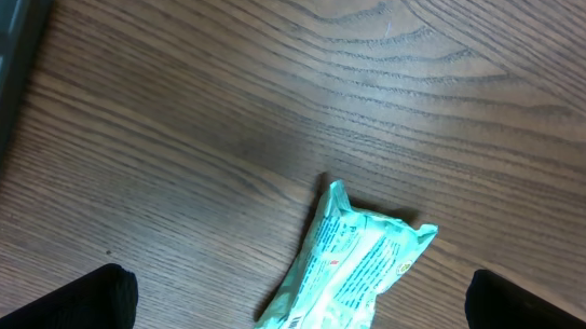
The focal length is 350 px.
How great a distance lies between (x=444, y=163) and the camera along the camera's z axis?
0.233m

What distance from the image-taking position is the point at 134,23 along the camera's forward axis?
0.652 feet

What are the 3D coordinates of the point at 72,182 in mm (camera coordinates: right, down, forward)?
(-139, 12, 222)

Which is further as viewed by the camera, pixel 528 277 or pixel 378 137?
pixel 528 277

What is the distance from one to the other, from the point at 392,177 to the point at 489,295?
0.498ft

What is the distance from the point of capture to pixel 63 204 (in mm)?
225

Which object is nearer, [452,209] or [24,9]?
[24,9]

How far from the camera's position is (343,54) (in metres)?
0.210

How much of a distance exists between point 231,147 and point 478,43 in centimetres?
16.6

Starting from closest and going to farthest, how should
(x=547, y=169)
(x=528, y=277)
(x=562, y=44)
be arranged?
(x=562, y=44), (x=547, y=169), (x=528, y=277)

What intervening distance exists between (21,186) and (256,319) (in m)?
0.179

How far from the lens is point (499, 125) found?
0.228 metres

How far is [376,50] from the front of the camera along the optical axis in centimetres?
21.1

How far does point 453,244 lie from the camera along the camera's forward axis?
0.823ft

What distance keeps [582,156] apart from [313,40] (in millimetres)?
204

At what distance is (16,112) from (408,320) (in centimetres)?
29.8

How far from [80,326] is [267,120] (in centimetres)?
15.7

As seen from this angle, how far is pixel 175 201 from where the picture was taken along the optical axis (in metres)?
0.229

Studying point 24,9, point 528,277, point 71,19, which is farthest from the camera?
point 528,277

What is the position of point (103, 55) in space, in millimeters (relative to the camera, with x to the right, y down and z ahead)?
(-110, -63, 202)

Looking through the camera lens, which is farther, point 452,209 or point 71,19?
point 452,209

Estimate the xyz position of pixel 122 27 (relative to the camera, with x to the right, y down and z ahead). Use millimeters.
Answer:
(-97, -78, 199)

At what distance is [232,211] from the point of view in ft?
0.767
